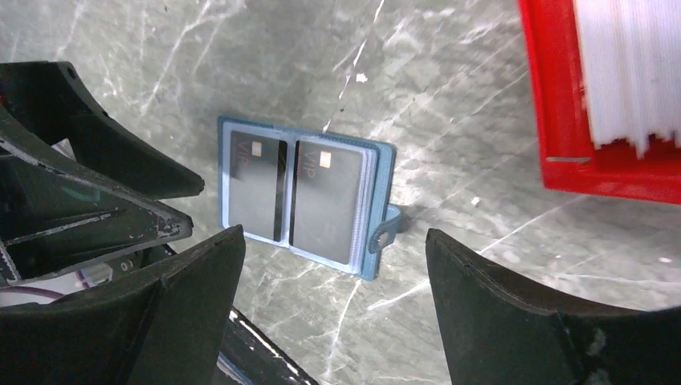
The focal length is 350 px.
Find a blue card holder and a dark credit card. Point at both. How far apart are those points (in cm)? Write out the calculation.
Blue card holder: pixel (306, 180), depth ≈ 26.0 cm
Dark credit card: pixel (327, 174), depth ≈ 25.0 cm
Difference across the image ≈ 1.6 cm
Depth difference = 26.0 − 25.0 = 1.0 cm
Distance = √(difference across the image² + depth difference²) = √(1.6² + 1.0²) = 1.9 cm
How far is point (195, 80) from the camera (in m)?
0.308
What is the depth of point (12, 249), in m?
0.164
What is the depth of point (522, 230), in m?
0.210
